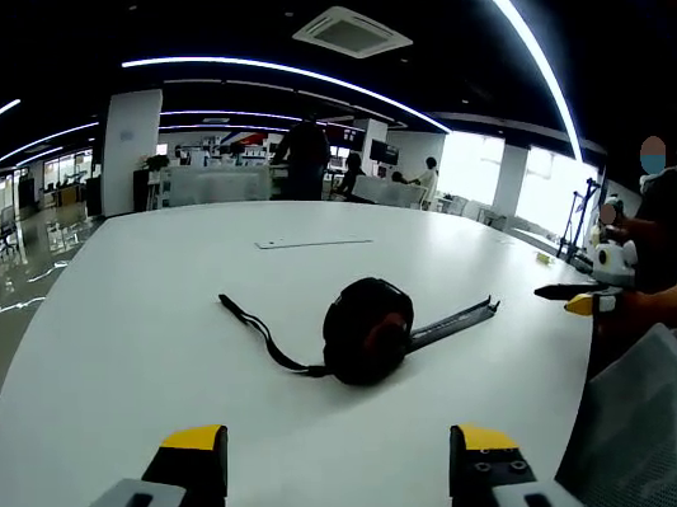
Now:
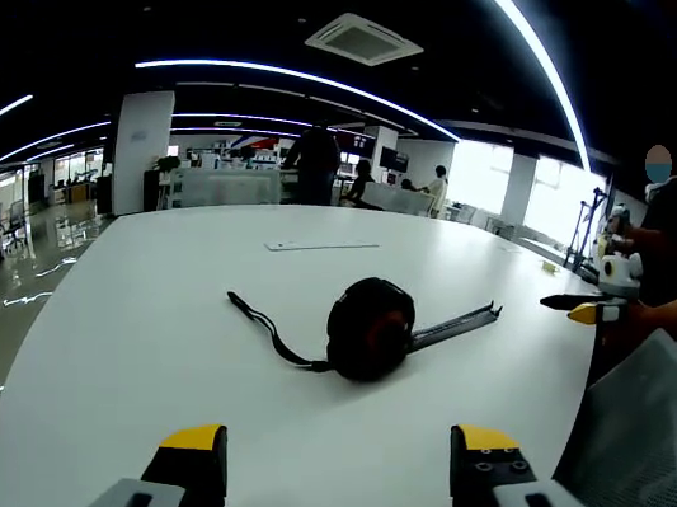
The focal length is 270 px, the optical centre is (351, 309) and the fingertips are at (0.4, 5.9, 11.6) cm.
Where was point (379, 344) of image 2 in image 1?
[377, 347]
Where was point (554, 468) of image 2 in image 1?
[556, 469]
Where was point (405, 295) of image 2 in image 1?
[404, 295]
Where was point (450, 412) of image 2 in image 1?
[449, 411]
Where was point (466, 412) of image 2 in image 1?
[466, 411]
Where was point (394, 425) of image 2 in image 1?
[394, 428]
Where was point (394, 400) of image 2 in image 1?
[393, 402]
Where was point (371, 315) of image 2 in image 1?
[369, 318]
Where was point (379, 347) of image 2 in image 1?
[377, 350]
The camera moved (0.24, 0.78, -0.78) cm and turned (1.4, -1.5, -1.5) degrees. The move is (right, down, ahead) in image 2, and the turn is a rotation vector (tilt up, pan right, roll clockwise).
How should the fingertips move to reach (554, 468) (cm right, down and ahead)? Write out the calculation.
Match in image 1: (556, 469)
Lens distortion: too large to triangulate
Depth by eye ≈ 16.4 cm
Right of the camera ≈ 19.1 cm
Down from the camera ≈ 15.0 cm
From the fingertips = (right, down, depth) − fingertips = (19.1, 15.0, 16.4) − (0.4, 5.9, 11.6) = (18.7, 9.1, 4.8) cm
Would the fingertips close on that exact spot? no
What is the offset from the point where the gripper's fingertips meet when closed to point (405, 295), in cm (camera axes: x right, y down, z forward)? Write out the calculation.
Match in image 1: (404, 295)
Lens distortion: small
Without the rotation = (404, 295) rotated by (-1.4, 1.5, 1.5) degrees = (412, 303)
Disparity in y = 303 − 295 = 8 px, too small to triangulate
Depth by eye ≈ 24.2 cm
Right of the camera ≈ 5.0 cm
Down from the camera ≈ -1.2 cm
From the fingertips = (right, down, depth) − fingertips = (5.0, -1.2, 24.2) − (0.4, 5.9, 11.6) = (4.6, -7.1, 12.6) cm
Would the fingertips close on that exact spot? no
